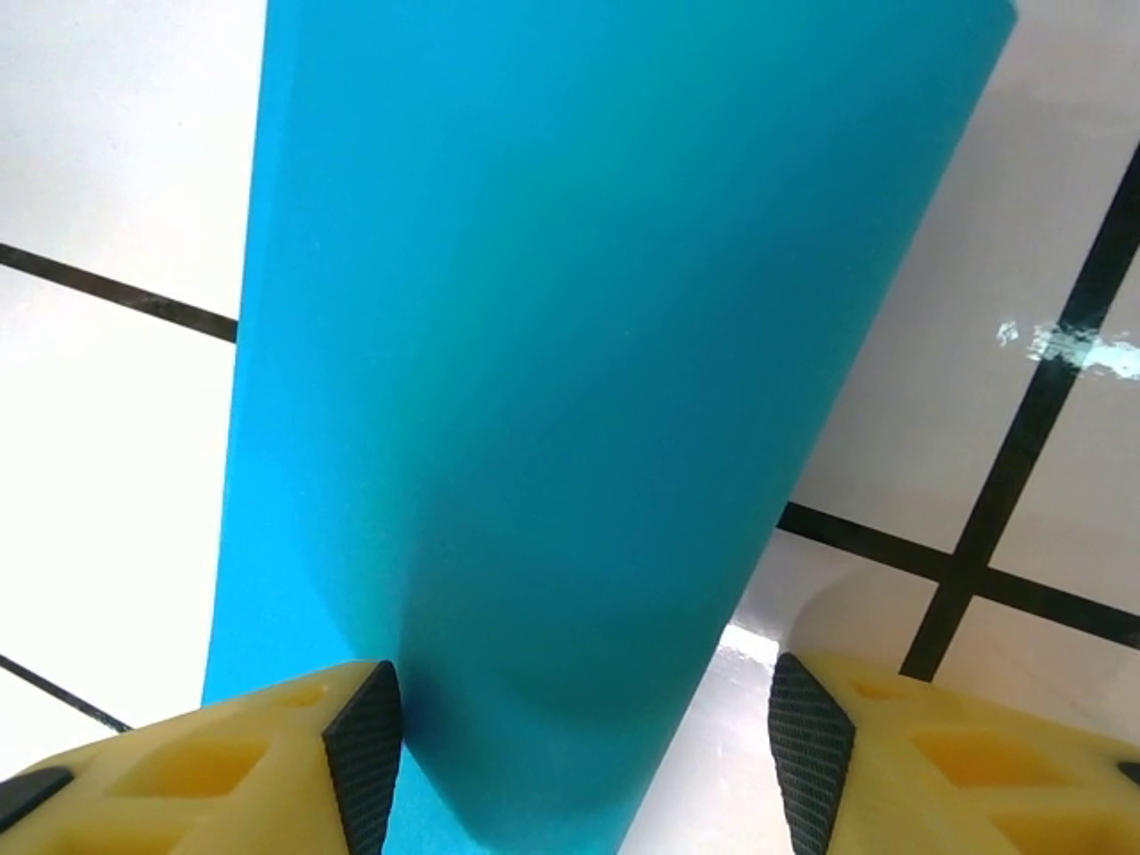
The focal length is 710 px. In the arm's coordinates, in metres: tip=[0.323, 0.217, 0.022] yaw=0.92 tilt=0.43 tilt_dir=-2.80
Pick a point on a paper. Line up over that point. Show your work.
Paper: pixel (570, 357)
Going straight down, the gripper lands at: (599, 672)
Gap right in the image ≈ -0.003 m
Gap up in the image ≈ 0.043 m
Image right, in the arm's axes = (cos(yaw), sin(yaw)) = (cos(0.92), sin(0.92)) = (0.606, 0.796)
Image up, in the arm's axes = (-sin(yaw), cos(yaw)) = (-0.796, 0.606)
Move = gap right × image right + gap up × image up = -0.003 × (0.606, 0.796) + 0.043 × (-0.796, 0.606) = (-0.036, 0.024) m
Goal = tip + move = (0.323, 0.217) + (-0.036, 0.024) = (0.287, 0.241) m
Length of the move = √((-0.036)² + 0.024²) = 0.043 m
Lined up before moving (within 0.02 m)? 0.043 ≥ 0.02, so no
